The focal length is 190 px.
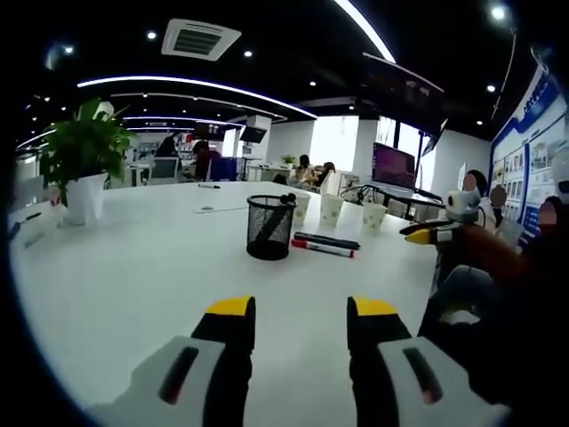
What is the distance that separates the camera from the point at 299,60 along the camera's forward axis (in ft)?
8.414

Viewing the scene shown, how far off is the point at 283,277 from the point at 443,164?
4.741 metres

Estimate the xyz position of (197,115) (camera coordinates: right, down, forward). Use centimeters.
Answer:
(-349.7, -354.5, 525.4)

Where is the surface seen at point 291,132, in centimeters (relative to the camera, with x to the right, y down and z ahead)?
(-18.7, -259.9, 550.2)

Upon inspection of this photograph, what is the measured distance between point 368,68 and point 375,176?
618 millimetres

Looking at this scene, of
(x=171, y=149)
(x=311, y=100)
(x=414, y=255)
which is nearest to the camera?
(x=414, y=255)

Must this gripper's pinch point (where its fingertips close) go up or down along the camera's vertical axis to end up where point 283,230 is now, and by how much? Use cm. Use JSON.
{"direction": "up", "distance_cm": 2.6}

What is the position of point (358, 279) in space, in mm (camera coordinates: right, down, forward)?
(103, 106, 290)

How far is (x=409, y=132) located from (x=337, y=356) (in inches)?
184.14

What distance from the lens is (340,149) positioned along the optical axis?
4.932 m

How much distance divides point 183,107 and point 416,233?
6.931 meters

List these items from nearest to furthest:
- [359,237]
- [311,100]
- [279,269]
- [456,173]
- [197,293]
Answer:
[197,293], [279,269], [359,237], [456,173], [311,100]

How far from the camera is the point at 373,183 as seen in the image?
914 millimetres

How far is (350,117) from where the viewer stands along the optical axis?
15.388 feet

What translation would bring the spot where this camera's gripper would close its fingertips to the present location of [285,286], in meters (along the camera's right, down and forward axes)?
(-0.014, 0.050, 0.133)

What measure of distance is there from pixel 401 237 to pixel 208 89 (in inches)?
214.82

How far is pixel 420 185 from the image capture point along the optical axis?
5.154 ft

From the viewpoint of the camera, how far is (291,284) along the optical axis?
26.2 cm

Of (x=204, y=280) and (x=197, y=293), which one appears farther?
(x=204, y=280)

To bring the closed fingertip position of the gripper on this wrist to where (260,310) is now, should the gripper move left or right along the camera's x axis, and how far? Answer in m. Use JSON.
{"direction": "left", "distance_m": 0.041}

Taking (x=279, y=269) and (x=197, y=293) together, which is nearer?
(x=197, y=293)

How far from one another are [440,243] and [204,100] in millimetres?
6343

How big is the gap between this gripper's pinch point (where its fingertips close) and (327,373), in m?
0.099

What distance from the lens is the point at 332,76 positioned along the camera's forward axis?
3078mm

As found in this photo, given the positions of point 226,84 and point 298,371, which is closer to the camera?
point 298,371

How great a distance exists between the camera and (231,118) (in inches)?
227.22

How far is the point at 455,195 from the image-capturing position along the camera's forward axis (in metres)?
0.283
